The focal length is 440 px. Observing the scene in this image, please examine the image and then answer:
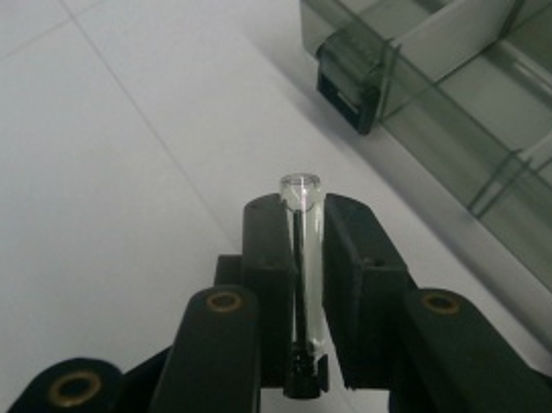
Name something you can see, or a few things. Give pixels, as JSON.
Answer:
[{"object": "small clear tube", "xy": [304, 263]}]

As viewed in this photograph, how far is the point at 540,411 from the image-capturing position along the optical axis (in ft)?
0.160

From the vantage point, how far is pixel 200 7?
0.664ft

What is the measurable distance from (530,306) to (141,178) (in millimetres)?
141

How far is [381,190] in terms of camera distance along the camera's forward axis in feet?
0.523

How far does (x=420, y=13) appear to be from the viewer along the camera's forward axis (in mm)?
188

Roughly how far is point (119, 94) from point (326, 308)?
141mm

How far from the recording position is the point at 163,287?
152 millimetres

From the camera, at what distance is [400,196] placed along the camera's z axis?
158mm

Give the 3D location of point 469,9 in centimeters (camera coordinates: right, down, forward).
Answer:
(6.1, -6.2, 14.2)

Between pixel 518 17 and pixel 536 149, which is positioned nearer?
pixel 536 149

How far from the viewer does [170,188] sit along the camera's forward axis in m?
0.167

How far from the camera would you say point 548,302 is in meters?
0.140

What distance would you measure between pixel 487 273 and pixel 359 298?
0.091m

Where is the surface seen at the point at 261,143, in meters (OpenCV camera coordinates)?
(-0.006, -0.024, 0.171)

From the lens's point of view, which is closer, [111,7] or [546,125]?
[546,125]

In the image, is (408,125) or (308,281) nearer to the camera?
(308,281)
